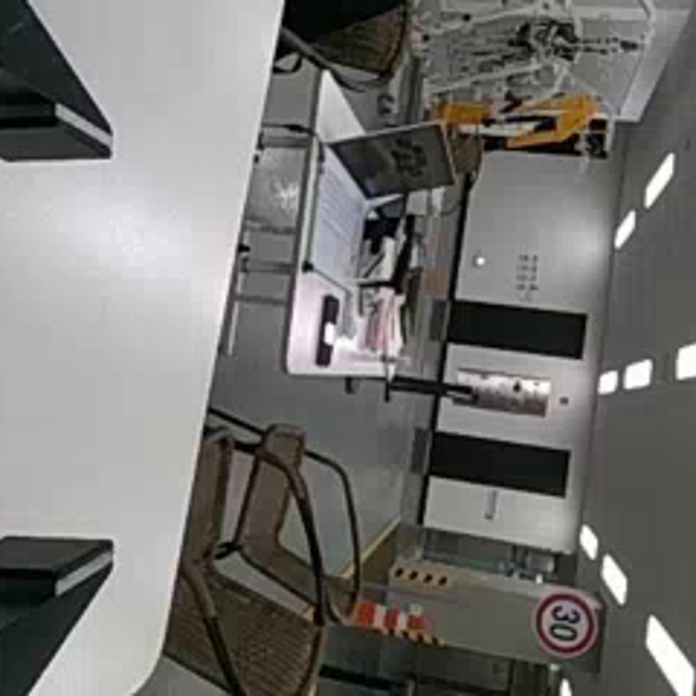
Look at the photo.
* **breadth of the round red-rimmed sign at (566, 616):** 0.43 m
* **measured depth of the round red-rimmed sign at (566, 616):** 4.48 m
